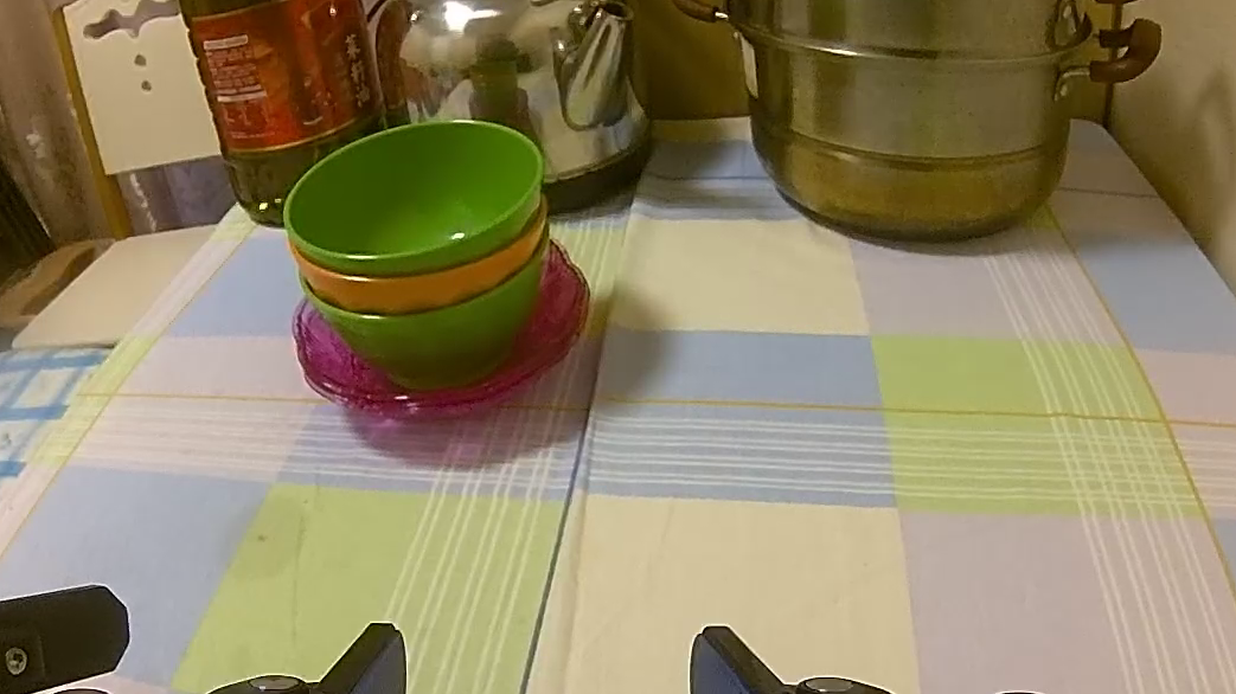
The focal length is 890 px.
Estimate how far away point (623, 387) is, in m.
0.501
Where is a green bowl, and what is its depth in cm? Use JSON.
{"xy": [428, 193], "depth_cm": 54.2}
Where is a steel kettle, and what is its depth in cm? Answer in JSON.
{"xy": [513, 27], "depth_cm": 59.1}
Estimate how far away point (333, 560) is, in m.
0.440
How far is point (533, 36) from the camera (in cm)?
59.1
